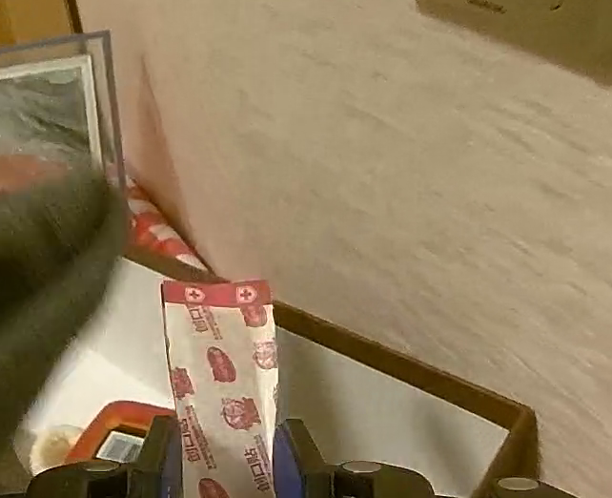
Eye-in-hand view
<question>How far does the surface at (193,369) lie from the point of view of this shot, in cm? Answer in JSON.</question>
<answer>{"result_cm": 16.7}</answer>
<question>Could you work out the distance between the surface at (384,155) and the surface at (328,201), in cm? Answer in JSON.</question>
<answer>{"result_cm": 6.3}</answer>
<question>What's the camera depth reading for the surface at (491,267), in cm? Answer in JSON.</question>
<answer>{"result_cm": 23.1}</answer>
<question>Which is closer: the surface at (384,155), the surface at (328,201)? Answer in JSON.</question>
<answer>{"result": "surface at (384,155)"}</answer>
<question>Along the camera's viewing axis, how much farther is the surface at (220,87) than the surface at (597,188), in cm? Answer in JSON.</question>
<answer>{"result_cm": 21.7}</answer>
